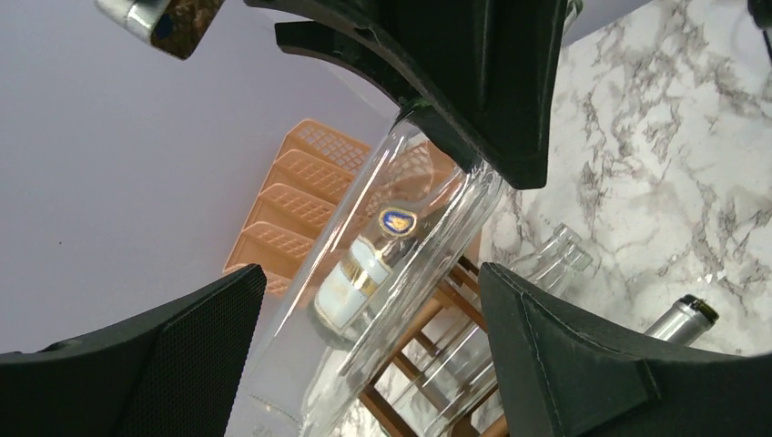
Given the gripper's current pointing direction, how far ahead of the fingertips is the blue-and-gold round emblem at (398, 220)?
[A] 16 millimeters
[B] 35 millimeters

[A] 16 millimeters

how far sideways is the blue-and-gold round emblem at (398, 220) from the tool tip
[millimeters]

11 millimeters to the right

